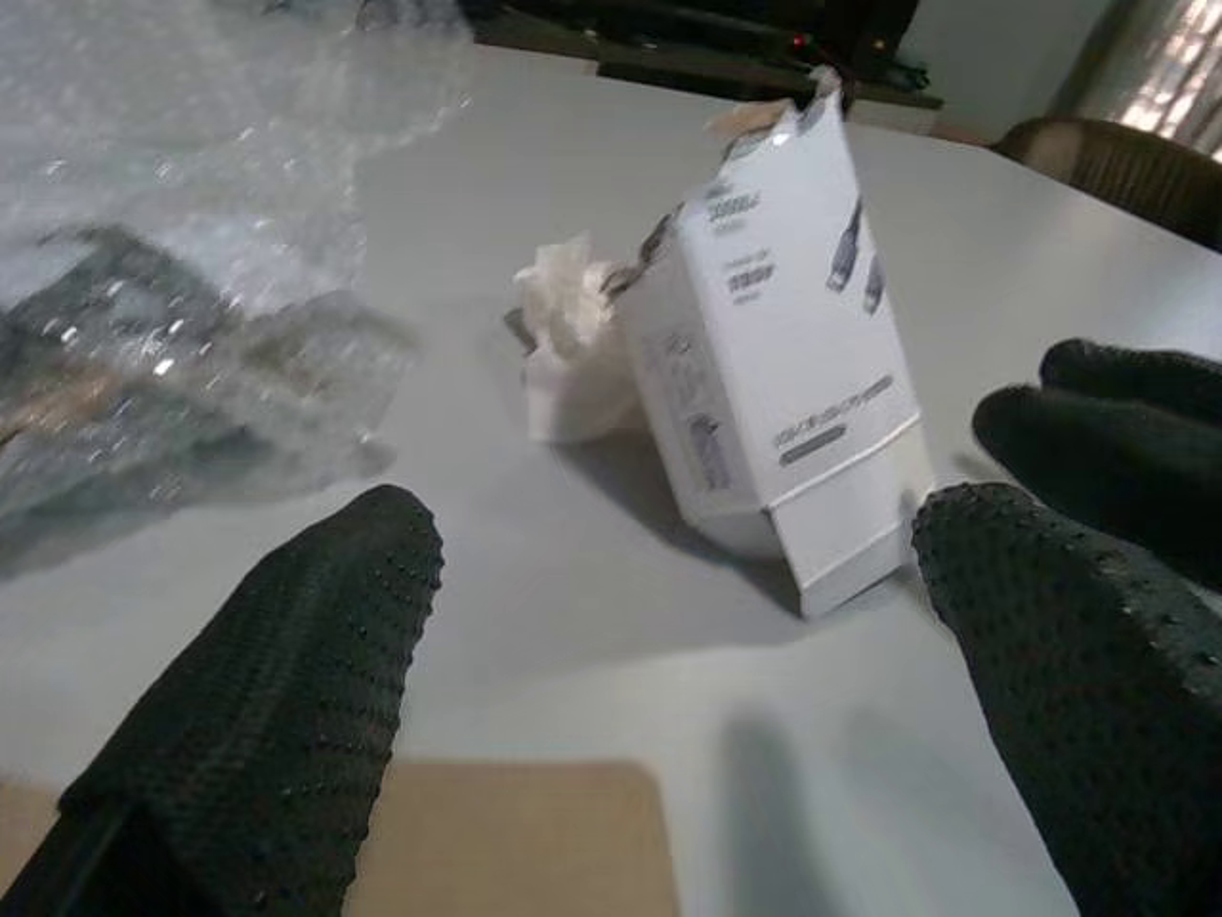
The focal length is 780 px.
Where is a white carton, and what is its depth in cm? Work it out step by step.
Location: (770, 367)
Edges: (719, 173), (832, 607)
Apparent size = √((832 − 719)² + (607 − 173)²) = 448 px
Real size ≈ 10.3 cm
Distance = focal length × real size ÷ apparent size = 780 × 10.3 ÷ 448 = 17.9 cm
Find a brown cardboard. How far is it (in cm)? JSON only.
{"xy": [468, 839], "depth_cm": 11.8}
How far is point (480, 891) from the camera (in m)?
0.113
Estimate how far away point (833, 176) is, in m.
0.187
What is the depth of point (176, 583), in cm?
14.9
